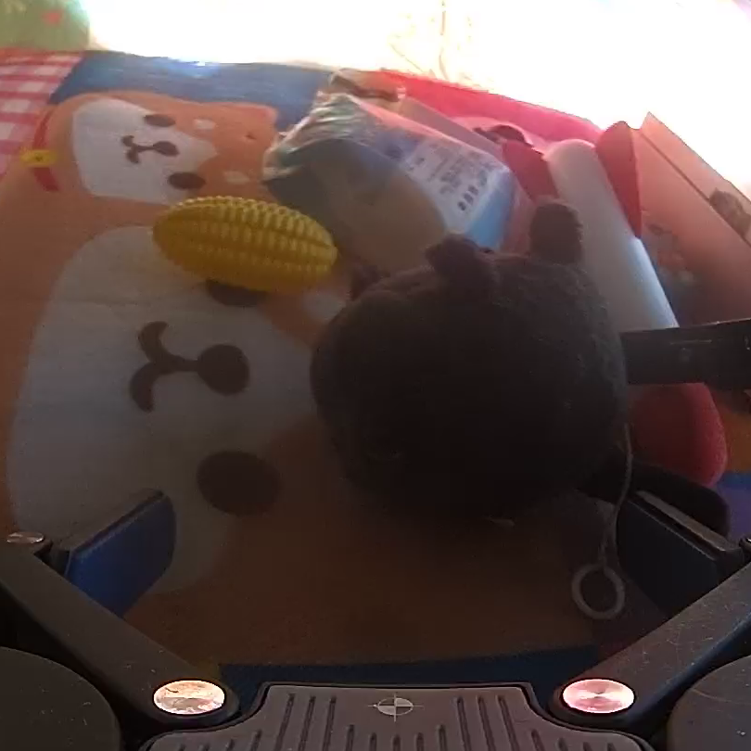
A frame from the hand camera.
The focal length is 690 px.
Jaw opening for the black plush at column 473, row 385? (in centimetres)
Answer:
8.0 cm
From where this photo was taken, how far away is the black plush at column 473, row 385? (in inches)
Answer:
6.3 in
